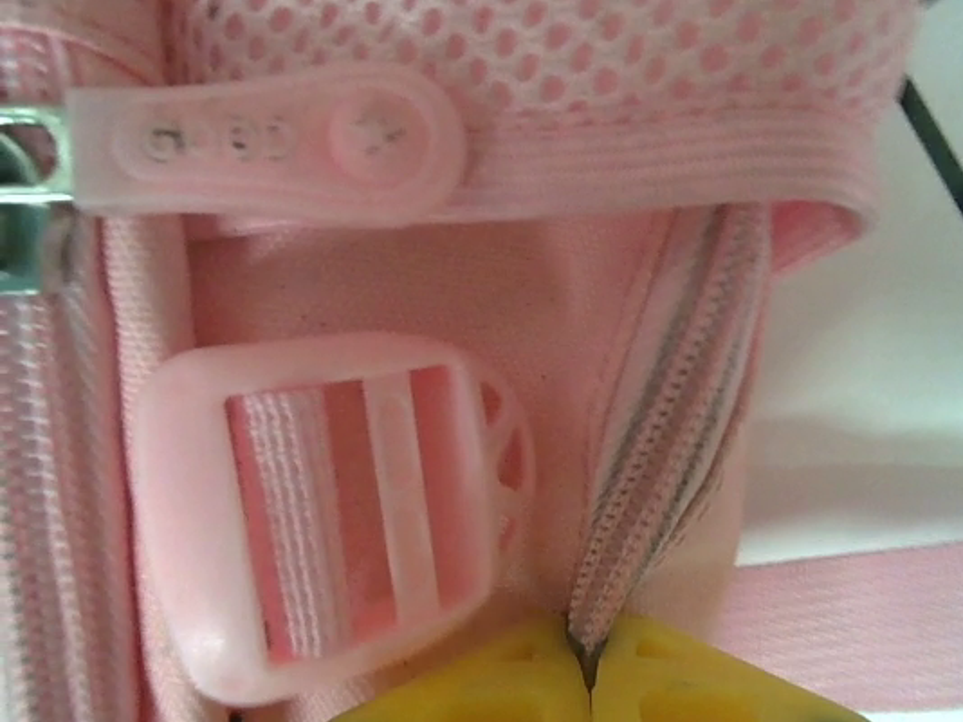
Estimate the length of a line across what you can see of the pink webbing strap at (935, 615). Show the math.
True size ≈ 3.1 cm
Endpoints: (932, 549), (940, 706)
Size in pixels = sqrt((940 - 932)^2 + (706 - 549)^2) = 157 px
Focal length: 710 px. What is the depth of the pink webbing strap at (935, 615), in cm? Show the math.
Depth = focal length * true size / size in pixels = 710 * 3.1 / 157 = 14.0 cm
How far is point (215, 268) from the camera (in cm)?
9.7
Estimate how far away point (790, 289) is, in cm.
14.2
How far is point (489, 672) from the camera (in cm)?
7.3
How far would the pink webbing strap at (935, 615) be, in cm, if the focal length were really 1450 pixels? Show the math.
Depth = focal length * true size / size in pixels = 1450 * 3.1 / 157 = 28.6 cm
